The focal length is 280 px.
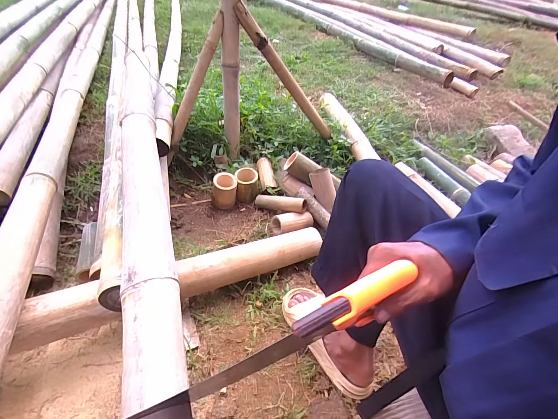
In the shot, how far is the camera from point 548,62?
77.02 inches

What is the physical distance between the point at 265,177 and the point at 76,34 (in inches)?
59.59

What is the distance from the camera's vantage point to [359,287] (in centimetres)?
30.5

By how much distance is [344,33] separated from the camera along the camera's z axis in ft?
6.161

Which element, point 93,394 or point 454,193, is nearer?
point 93,394

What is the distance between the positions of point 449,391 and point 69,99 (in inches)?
51.08

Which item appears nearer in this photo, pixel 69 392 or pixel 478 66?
pixel 69 392

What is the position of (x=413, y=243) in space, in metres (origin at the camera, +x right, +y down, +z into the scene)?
(0.159, 0.039, 0.338)

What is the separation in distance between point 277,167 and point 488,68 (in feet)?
4.923

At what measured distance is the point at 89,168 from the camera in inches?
37.09

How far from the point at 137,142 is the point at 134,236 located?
26.8cm

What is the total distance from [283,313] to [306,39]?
1.795m

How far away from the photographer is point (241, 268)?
0.690m

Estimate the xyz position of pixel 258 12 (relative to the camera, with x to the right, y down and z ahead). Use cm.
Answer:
(-15.5, -147.1, 204.6)

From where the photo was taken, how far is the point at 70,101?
97.0 cm

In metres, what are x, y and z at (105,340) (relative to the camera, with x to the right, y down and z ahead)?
(-0.380, 0.284, 0.598)

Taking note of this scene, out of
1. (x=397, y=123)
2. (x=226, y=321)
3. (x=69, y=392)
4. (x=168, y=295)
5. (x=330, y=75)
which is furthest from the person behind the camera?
(x=330, y=75)

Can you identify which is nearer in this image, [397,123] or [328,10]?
[397,123]

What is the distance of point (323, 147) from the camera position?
1.090 meters

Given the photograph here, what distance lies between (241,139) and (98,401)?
84.9 centimetres

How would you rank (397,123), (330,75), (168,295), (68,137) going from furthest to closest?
(330,75), (397,123), (68,137), (168,295)

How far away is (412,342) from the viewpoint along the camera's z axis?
412mm

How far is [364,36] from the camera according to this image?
1.834m
